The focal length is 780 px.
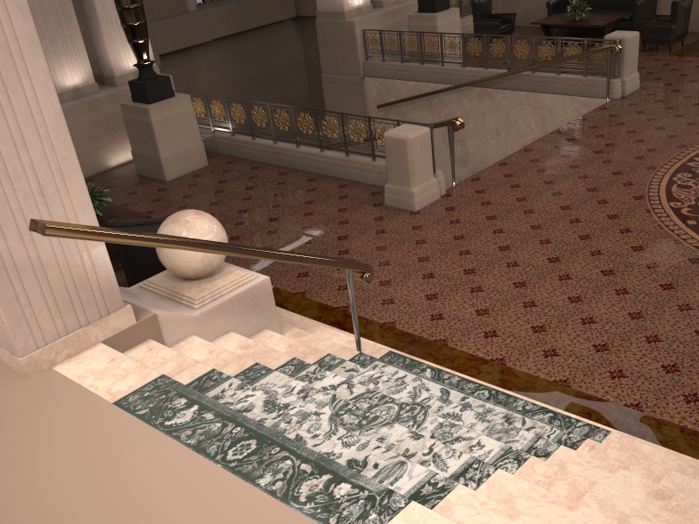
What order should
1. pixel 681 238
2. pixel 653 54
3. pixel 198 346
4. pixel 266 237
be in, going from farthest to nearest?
1. pixel 653 54
2. pixel 266 237
3. pixel 681 238
4. pixel 198 346

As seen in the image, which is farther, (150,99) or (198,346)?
(150,99)

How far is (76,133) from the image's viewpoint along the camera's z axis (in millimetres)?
11105

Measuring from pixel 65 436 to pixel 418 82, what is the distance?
11.1 meters

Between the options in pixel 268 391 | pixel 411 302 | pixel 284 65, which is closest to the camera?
pixel 268 391

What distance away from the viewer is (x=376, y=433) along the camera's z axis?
4.05 m

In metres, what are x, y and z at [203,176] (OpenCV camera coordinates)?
(-1.93, -1.11, 10.71)

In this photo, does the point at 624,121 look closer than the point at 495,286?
No

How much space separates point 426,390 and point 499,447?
109 centimetres

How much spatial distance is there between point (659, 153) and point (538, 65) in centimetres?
322

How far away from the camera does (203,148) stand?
11027mm

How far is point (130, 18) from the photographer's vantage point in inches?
401

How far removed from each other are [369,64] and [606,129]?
5523 mm

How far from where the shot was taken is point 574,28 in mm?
15680

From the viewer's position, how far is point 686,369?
539cm

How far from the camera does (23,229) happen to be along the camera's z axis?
172 inches

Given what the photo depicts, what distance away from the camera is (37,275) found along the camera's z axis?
14.7 feet

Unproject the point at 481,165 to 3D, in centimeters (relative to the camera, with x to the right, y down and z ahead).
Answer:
(227, -165, 1374)

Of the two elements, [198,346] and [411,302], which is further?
[411,302]

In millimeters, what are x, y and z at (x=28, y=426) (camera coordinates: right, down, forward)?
(-1662, 855, 4059)

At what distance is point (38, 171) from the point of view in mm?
4378

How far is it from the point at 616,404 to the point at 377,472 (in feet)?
7.50

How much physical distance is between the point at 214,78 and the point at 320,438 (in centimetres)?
1873
